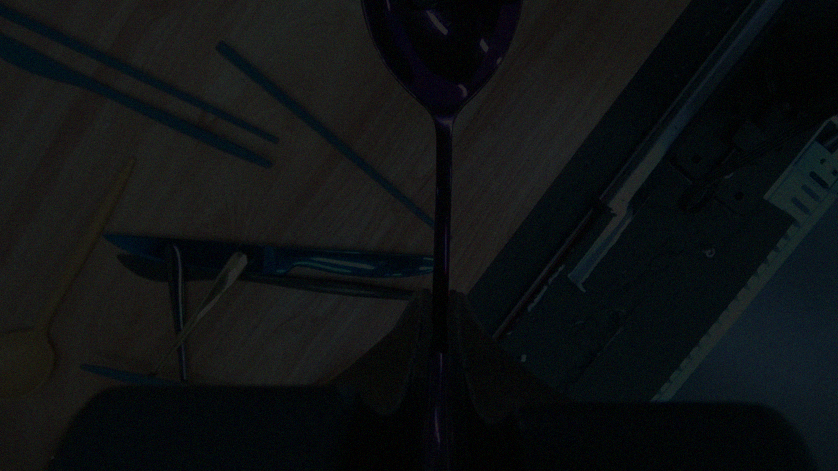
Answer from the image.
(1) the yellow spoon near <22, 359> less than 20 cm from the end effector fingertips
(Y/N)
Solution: N.
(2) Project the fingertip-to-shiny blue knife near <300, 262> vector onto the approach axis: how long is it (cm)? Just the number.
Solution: 10.5
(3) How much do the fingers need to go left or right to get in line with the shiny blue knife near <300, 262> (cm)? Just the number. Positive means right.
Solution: -9.4
